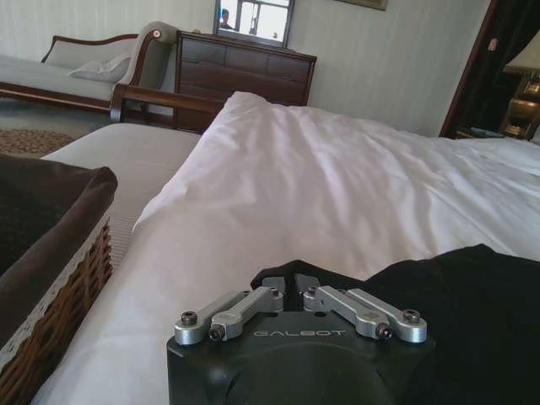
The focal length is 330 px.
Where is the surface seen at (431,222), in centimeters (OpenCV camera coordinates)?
(24.9, 2.4, 51.7)

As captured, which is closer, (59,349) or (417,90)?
(59,349)

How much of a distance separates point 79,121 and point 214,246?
2963 mm

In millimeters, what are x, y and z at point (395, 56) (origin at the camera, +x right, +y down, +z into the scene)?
(1198, -1460, 3199)

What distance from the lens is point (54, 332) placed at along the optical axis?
256mm

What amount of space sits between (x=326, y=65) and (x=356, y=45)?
1.081ft

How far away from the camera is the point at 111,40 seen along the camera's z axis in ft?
9.487

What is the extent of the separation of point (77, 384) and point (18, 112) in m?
3.320

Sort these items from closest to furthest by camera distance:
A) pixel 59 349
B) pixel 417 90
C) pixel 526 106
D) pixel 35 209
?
pixel 59 349, pixel 35 209, pixel 526 106, pixel 417 90

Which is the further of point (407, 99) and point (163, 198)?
point (407, 99)

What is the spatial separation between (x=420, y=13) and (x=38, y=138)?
335.7 cm

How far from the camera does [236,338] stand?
4.95 inches

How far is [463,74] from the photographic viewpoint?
3219mm

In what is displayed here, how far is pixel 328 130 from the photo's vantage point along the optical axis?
103.4 cm

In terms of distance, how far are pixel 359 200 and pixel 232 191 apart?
230 millimetres

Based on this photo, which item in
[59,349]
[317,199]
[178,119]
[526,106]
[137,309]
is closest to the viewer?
[137,309]

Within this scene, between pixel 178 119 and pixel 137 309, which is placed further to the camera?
pixel 178 119

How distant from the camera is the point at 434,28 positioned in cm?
311.7

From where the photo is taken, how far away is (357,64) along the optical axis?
126.46 inches

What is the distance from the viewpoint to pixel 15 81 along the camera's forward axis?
246.5 centimetres

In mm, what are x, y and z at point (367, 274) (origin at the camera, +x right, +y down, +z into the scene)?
(103, 72, 356)

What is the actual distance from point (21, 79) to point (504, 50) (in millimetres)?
4064

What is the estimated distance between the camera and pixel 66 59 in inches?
113.67
